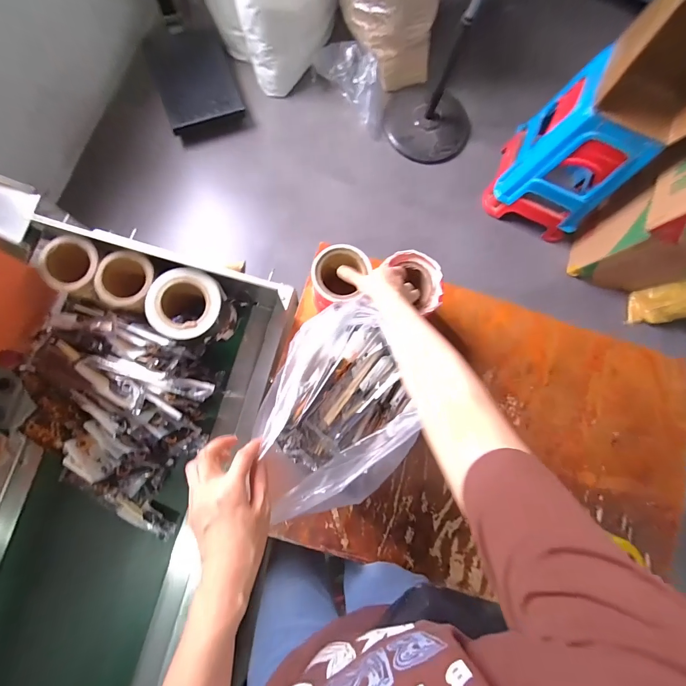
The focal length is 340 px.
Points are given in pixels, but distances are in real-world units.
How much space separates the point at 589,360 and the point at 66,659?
1.210 metres

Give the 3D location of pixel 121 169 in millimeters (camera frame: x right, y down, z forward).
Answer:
(-935, -733, 1449)

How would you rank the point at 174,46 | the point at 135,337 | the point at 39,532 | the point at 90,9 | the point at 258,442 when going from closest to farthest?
the point at 258,442 < the point at 135,337 < the point at 39,532 < the point at 90,9 < the point at 174,46

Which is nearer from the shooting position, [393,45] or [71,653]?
[71,653]

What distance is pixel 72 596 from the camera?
66.0cm

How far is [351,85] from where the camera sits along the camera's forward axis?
144.2 cm

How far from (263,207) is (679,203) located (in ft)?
4.780

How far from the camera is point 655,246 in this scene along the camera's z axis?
3.764 feet

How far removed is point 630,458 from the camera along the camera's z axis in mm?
742

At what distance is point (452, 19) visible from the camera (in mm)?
1379

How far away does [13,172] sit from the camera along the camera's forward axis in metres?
1.227

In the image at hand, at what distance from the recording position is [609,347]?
0.767 meters

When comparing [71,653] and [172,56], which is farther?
[172,56]

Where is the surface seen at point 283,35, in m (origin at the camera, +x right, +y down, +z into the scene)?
(-0.226, -1.171, 1.308)

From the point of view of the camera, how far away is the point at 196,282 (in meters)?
0.596

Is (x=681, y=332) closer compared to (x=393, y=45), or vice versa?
(x=393, y=45)

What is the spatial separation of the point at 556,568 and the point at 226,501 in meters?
0.266

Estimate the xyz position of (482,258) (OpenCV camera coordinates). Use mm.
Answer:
(719, -437, 1772)

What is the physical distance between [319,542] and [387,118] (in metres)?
1.612

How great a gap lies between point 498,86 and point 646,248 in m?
1.312

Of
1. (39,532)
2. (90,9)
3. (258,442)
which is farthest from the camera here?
(90,9)

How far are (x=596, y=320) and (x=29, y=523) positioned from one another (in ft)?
6.599

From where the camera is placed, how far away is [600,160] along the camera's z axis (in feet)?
3.625
